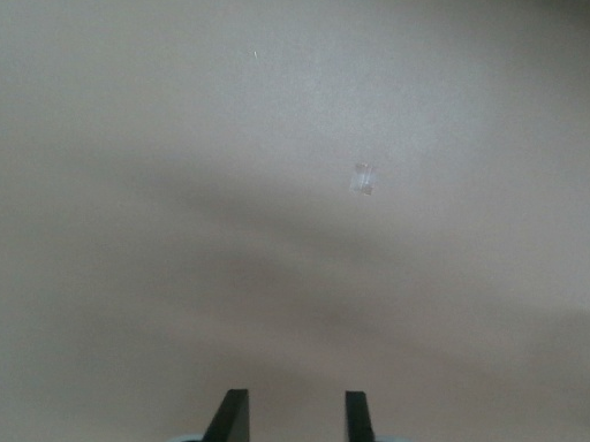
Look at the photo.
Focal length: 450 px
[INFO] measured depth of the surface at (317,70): 17 inches
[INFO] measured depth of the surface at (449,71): 17 inches
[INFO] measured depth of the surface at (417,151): 18 inches
